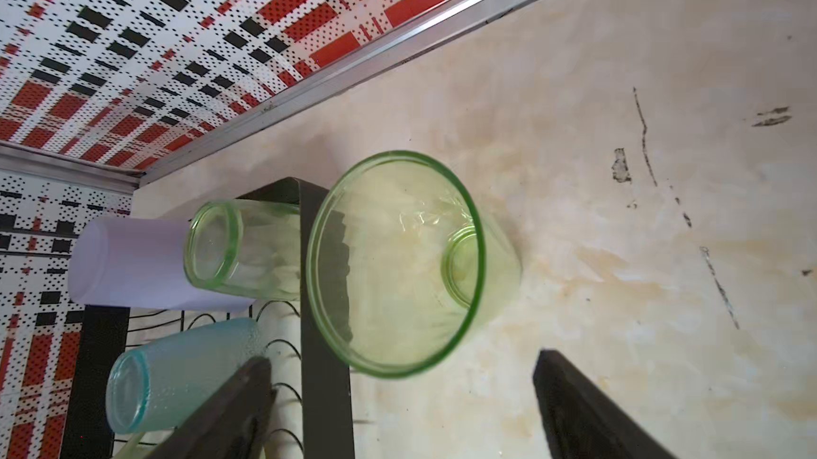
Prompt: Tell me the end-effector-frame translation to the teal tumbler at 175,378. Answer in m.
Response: left: 0.177 m, then down: 0.139 m, then forward: 0.100 m

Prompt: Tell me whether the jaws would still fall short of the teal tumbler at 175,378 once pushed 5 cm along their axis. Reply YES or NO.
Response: YES

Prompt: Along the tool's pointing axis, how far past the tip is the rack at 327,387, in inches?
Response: 3.7 in

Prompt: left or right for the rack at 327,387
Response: left

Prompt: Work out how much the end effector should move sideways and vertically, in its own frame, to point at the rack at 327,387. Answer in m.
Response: left: 0.057 m, then down: 0.137 m

